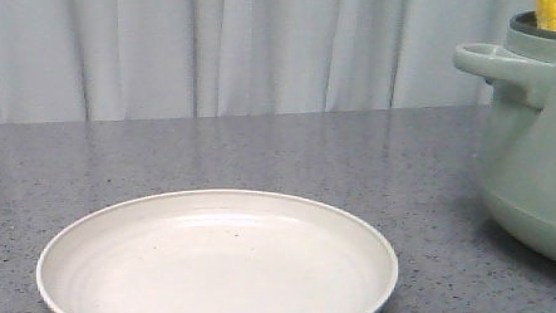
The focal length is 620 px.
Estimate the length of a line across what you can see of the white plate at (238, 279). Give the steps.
Actual size ~ 18.4 cm
Opposite edges: (38, 282), (395, 277)
Size in pixels = sqrt((395 - 38)**2 + (282 - 277)**2) = 357 px
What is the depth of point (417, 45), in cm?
73.2
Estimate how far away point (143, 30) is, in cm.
70.1
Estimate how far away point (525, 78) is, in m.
0.334
